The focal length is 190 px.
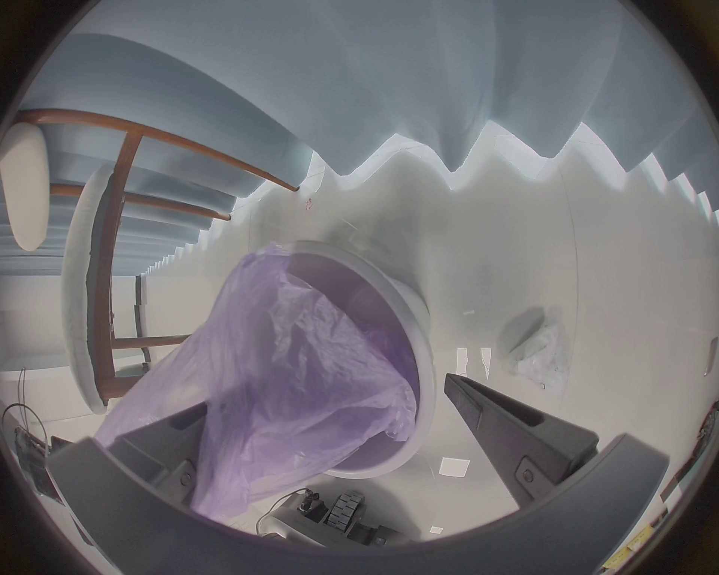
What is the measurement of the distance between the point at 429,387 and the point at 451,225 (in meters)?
0.286

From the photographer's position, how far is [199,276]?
67.7 centimetres

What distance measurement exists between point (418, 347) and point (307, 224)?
0.401 m

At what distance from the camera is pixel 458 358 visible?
30.8cm

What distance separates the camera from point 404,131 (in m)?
0.299

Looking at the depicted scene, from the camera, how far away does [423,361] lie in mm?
114

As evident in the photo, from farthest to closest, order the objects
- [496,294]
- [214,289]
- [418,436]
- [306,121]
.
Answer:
[214,289] → [496,294] → [306,121] → [418,436]

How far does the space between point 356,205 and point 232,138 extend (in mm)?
263

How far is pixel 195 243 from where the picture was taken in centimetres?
69.4

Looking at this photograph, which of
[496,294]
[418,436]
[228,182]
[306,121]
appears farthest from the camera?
[228,182]

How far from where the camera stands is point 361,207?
1.238 feet

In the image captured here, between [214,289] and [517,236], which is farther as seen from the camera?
[214,289]

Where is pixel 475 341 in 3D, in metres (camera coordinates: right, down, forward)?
(0.201, 0.092, 0.296)

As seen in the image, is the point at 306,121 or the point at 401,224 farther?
the point at 401,224

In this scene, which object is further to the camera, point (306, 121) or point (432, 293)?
point (432, 293)

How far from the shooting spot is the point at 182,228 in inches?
22.28

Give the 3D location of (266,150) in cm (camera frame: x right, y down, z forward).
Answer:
(-17.3, -25.7, 29.7)

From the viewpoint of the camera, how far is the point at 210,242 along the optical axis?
0.638m

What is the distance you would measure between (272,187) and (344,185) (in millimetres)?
236

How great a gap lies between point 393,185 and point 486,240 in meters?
0.199

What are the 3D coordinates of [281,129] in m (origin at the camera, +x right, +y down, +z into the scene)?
(-0.146, -0.300, 0.289)

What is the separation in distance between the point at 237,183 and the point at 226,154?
0.230 m

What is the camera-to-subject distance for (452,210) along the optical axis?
0.306 meters
